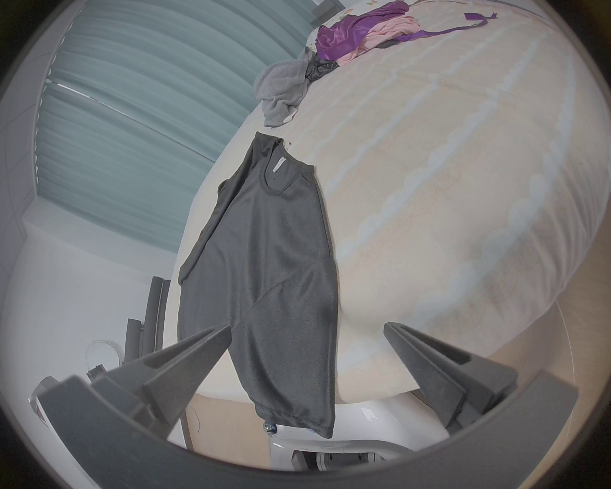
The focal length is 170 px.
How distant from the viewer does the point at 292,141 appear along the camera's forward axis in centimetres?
29.1

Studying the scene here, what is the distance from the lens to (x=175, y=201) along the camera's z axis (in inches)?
62.96

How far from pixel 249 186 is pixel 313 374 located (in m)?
0.339

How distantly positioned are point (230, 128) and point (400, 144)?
1.652 metres

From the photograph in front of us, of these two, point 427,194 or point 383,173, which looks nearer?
point 427,194

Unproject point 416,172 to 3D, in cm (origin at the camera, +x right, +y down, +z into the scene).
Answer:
(9.3, -6.0, 11.8)

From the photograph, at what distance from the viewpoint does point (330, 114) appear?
237 millimetres

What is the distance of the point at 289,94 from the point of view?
34.9cm

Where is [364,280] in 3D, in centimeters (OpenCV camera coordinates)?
(4.6, 2.8, 12.3)

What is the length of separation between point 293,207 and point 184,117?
168.6cm

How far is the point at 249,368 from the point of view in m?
0.160

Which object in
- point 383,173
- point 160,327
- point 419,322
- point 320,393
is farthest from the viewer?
point 160,327

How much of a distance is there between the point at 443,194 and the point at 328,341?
5.61 inches

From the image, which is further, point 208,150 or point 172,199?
point 172,199

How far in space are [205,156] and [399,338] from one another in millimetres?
1875

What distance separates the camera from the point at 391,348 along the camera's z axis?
0.094 m

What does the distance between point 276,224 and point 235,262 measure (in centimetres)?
10.9

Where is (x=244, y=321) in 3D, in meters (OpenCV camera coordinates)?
(-0.077, 0.098, 0.194)

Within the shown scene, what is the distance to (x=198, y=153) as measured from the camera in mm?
1316

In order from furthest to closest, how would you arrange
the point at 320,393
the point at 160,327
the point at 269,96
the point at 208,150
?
the point at 160,327 → the point at 208,150 → the point at 269,96 → the point at 320,393

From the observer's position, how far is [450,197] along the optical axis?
0.095 metres

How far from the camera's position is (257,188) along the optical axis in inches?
12.03

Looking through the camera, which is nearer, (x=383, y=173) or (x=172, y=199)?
(x=383, y=173)
